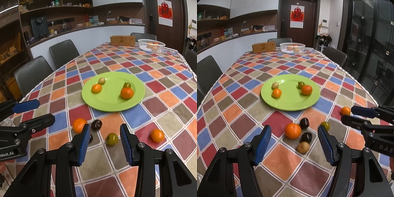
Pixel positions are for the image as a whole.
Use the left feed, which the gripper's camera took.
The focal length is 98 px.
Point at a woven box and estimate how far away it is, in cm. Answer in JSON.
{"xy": [122, 40], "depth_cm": 84.2}
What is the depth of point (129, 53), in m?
0.664
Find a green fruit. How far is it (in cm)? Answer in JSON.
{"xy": [112, 139], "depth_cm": 19.9}
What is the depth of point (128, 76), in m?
0.385
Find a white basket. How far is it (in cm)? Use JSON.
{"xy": [151, 45], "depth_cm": 65.5}
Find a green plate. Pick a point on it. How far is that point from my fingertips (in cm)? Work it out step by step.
Where the fingertips would meet: pixel (106, 126), depth ≈ 12.9 cm
Green plate: pixel (111, 103), depth ≈ 30.2 cm
Ahead = object depth - fingertip depth = 30.2 - 12.9 = 17.3 cm
Right of the fingertips ≈ 1.9 cm
Down from the fingertips ≈ -2.6 cm
Straight-line distance = √(ahead² + right² + down²) = √(17.3² + 1.9² + (-2.6)²) = 17.6 cm
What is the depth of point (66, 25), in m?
1.250
